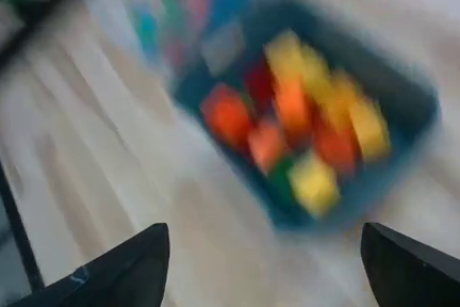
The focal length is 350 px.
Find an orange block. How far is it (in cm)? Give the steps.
Position in the image: (265, 140)
Edges: (253, 157), (280, 130)
Size in pixels = √((280 - 253)² + (157 - 130)²) = 38 px
Physical size ≈ 3.5 cm
Depth = focal length × physical size / size in pixels = 350 × 3.5 / 38 = 32.2 cm
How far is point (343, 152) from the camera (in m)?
0.294
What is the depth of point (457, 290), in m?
0.067
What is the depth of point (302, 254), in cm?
30.7
